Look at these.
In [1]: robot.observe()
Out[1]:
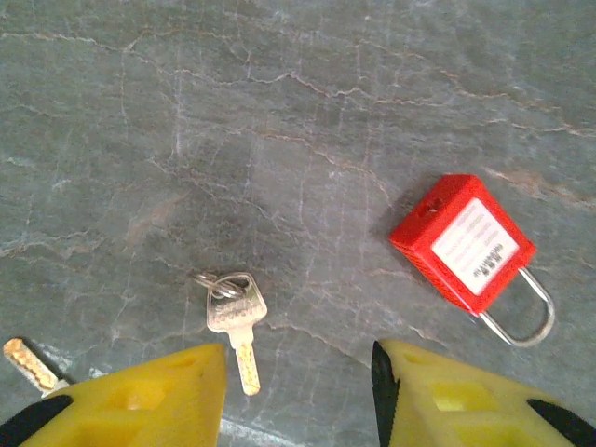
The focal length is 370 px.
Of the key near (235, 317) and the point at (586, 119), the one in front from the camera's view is the key near (235, 317).
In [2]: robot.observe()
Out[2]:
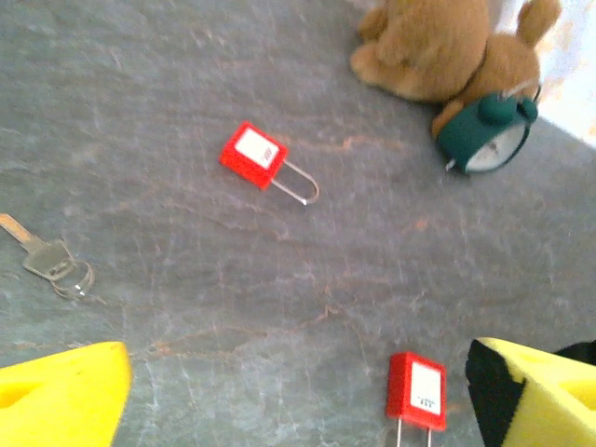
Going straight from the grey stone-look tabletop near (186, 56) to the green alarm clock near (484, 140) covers 31.7 cm.
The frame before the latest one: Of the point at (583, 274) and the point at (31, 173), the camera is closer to the point at (31, 173).
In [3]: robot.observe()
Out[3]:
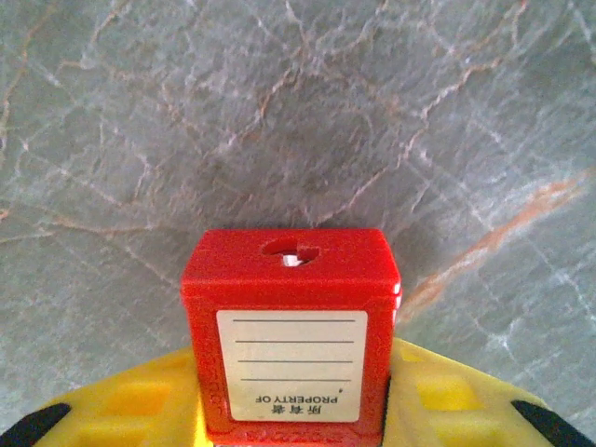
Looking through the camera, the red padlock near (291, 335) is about 6.8 cm away.
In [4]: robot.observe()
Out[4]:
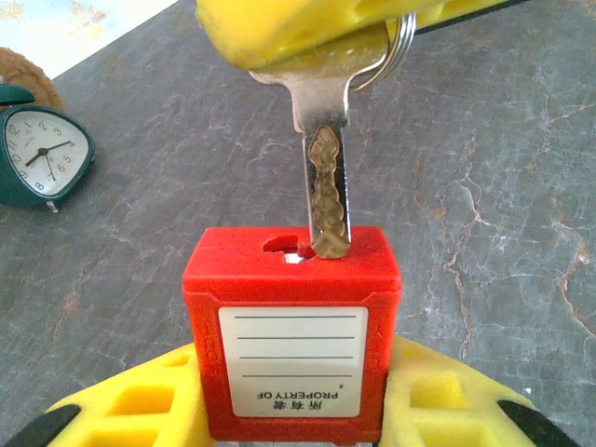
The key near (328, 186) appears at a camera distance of 6.7 cm.
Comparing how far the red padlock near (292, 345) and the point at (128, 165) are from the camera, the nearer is the red padlock near (292, 345).
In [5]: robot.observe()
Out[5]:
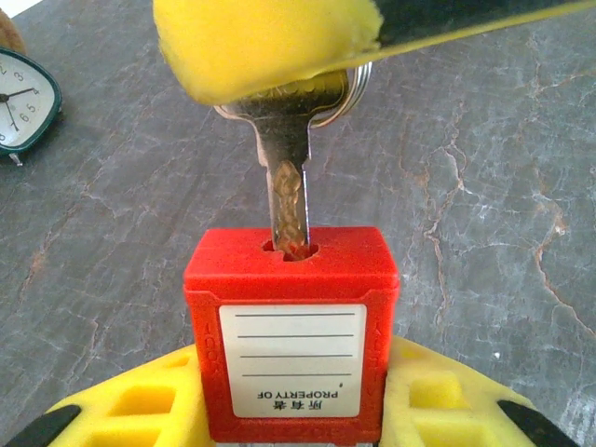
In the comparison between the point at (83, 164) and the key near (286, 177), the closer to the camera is the key near (286, 177).
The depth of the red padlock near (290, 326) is 6.7 cm.
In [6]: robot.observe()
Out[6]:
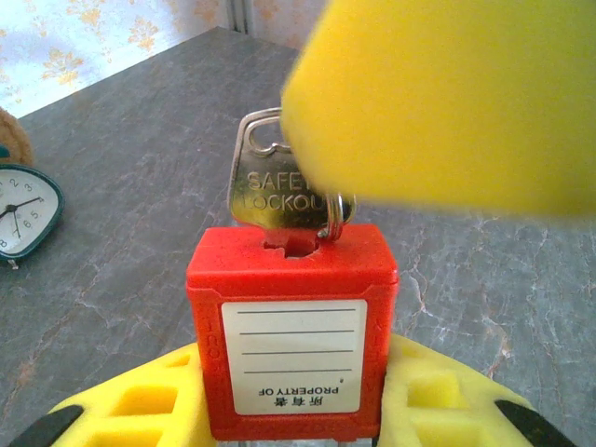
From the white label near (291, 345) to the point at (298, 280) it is 1.4 cm.
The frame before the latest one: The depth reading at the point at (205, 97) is 6.2 cm.
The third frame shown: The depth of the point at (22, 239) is 8.7 cm.
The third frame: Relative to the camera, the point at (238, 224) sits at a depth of 8.3 cm.
